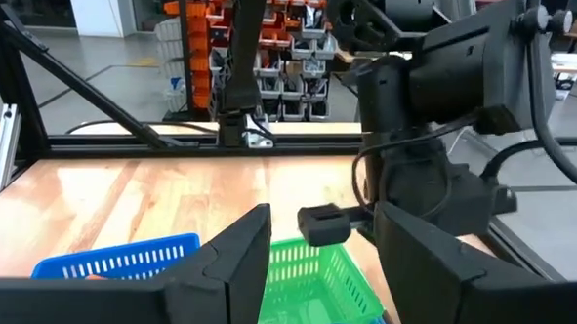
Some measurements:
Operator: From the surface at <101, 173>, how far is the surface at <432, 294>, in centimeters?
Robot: 61.3cm
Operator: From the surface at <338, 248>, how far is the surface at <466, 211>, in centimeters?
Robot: 16.8cm
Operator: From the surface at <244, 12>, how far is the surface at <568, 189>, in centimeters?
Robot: 274.0cm
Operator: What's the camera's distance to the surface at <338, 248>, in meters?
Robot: 0.353m
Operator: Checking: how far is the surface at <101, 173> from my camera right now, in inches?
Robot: 22.1in
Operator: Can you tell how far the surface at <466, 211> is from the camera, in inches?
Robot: 8.3in
